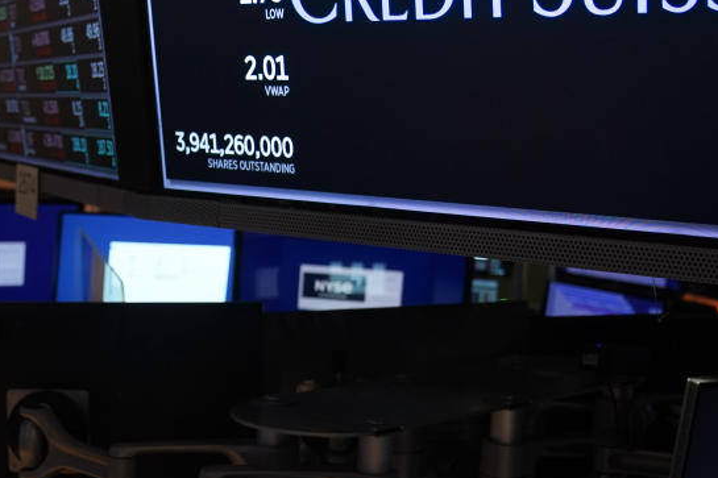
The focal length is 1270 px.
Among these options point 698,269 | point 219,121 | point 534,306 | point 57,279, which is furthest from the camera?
point 534,306

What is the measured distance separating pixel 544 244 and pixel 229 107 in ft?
2.19

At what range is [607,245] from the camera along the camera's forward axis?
4.76ft

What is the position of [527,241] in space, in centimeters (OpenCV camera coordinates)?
(20, 0, 154)

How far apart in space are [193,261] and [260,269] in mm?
206

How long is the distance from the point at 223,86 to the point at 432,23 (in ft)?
1.61

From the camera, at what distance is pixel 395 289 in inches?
145

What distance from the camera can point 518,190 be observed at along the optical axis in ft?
5.05

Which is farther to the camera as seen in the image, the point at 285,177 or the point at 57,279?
the point at 57,279

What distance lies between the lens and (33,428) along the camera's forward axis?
1668 mm

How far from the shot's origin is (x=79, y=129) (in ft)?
8.57

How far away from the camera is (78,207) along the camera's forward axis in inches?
159

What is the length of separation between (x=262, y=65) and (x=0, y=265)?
7.47ft

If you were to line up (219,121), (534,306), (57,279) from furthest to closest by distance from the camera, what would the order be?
(534,306), (57,279), (219,121)

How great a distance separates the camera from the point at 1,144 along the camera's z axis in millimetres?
3248

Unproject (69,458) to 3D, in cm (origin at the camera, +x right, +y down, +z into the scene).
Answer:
(-38, 29, 165)

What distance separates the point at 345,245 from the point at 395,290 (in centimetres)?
20

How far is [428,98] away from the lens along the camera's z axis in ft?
5.37

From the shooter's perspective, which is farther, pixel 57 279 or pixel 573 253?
pixel 57 279

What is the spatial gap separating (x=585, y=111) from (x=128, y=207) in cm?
112

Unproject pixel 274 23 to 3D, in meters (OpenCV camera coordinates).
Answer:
(-0.12, -0.32, 1.88)

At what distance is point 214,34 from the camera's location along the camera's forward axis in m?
2.00
